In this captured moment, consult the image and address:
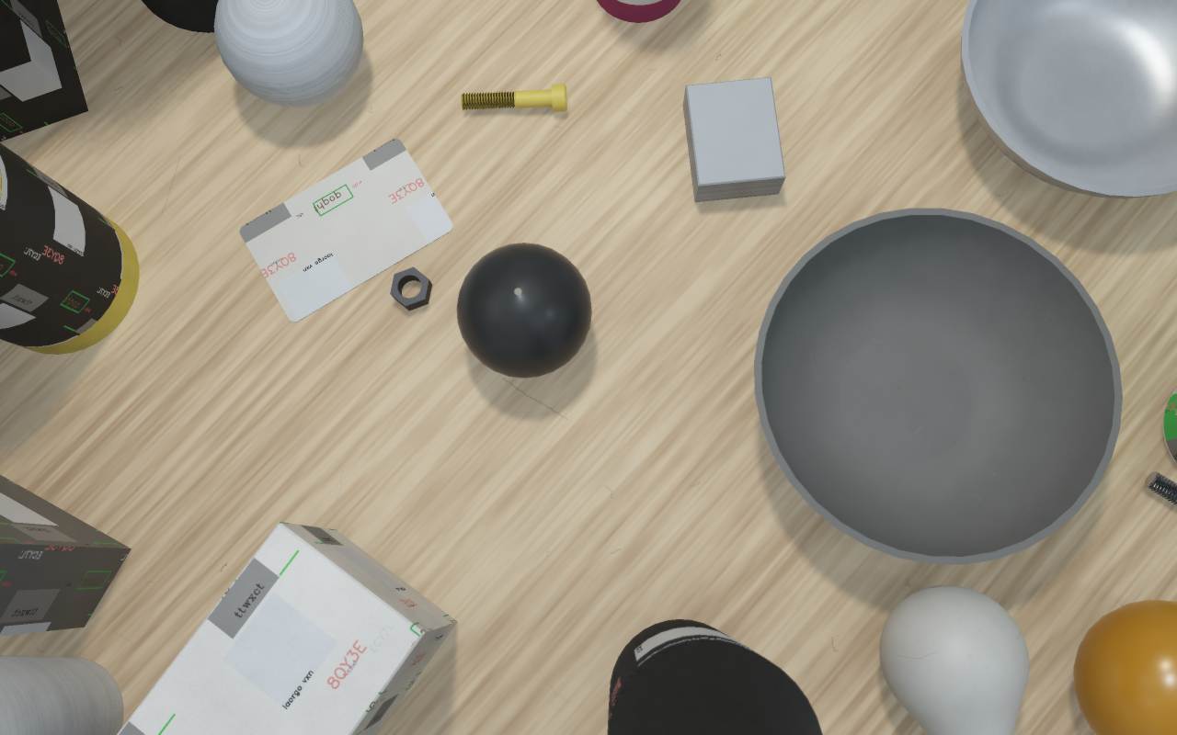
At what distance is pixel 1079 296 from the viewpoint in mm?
382

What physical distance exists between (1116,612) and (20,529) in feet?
1.365

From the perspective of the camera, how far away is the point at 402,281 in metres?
0.433

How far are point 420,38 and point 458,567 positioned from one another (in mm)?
251

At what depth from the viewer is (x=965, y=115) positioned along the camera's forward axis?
17.61 inches

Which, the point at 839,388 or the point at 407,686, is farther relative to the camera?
the point at 839,388

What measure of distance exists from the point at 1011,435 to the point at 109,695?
1.280ft

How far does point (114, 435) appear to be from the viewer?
1.400 feet

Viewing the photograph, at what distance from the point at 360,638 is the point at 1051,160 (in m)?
0.359

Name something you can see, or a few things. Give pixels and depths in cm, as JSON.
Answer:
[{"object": "bowl", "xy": [938, 386], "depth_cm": 41.7}, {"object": "bolt", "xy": [518, 99], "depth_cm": 44.5}]

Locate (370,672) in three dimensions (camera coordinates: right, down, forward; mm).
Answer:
(-76, 106, 332)

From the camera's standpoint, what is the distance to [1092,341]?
1.258 feet

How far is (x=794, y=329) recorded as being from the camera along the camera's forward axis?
0.408 meters

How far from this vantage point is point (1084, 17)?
0.449m

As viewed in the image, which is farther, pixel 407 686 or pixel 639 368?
pixel 639 368

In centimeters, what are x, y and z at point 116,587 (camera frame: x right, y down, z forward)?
(-20.3, 9.5, 41.3)

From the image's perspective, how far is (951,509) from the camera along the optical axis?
397 millimetres

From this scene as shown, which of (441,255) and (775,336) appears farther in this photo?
(441,255)
